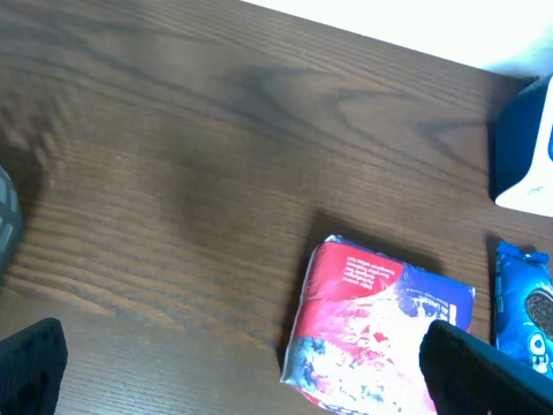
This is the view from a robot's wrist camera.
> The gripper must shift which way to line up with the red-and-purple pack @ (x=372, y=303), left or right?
right
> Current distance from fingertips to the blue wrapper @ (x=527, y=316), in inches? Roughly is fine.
14
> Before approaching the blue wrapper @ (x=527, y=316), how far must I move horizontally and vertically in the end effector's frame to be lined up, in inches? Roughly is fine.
right 10; down 6
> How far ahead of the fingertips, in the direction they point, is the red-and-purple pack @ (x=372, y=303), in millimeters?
150
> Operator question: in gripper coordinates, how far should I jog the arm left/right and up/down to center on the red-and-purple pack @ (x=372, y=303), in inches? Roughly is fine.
right 4; down 5
